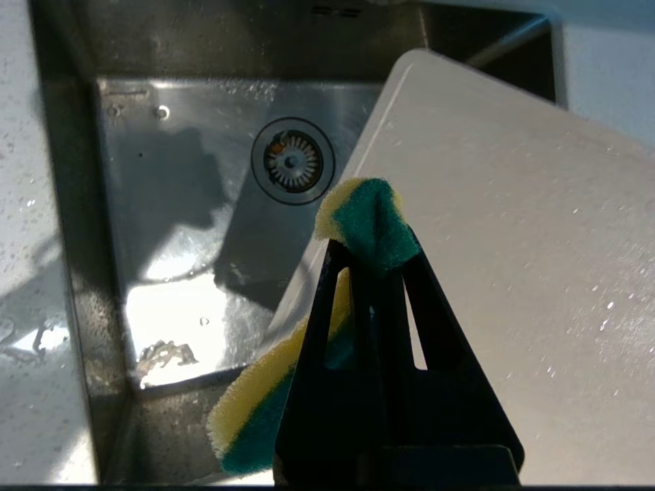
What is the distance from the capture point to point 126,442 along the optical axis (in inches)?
15.70

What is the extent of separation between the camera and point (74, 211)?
36.6 cm

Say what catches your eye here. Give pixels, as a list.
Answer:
- board [543, 286]
- drain [293, 161]

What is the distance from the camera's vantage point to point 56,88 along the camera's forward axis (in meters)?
0.36

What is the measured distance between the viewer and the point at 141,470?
1.206ft

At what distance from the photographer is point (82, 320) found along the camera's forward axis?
1.131 ft

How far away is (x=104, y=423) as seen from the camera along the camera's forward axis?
1.188 feet

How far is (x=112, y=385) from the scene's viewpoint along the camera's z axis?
0.41 m
